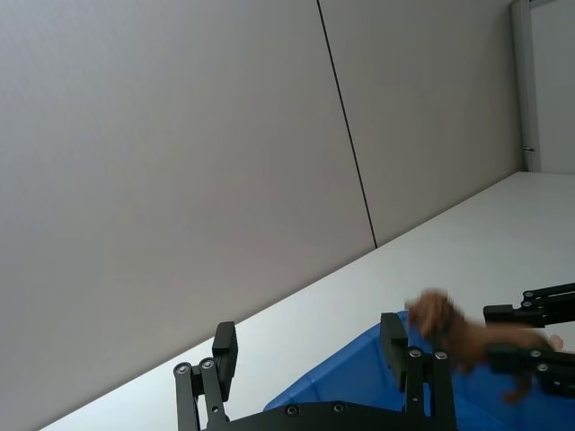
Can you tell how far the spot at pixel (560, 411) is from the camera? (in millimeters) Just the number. 242
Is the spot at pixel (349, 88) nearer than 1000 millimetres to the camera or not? Yes
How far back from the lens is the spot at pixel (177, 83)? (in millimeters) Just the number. 464
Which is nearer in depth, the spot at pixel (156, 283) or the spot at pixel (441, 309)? spot at pixel (441, 309)
